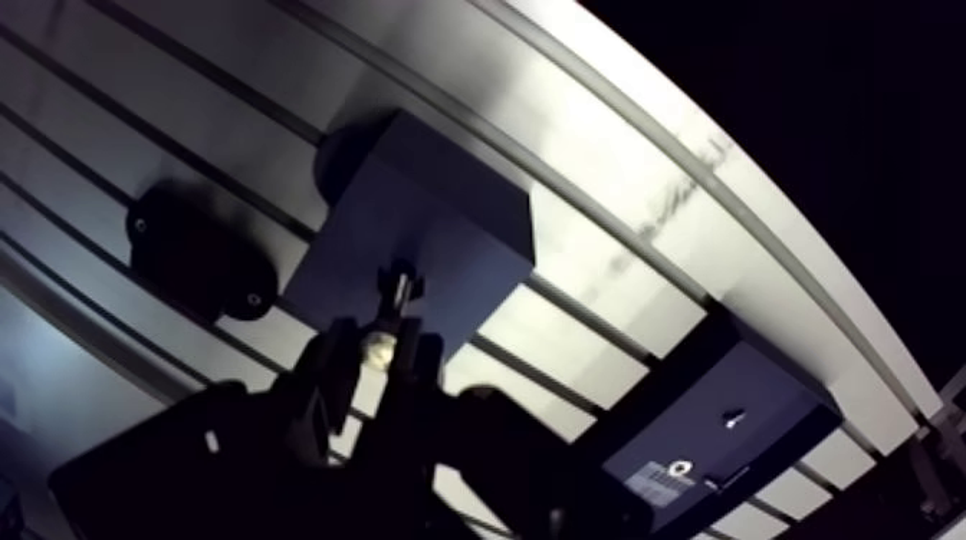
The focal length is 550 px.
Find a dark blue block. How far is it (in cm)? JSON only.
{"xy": [430, 213], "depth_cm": 19.7}
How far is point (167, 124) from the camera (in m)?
0.25
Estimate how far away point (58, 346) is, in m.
0.33
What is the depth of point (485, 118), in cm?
24.5
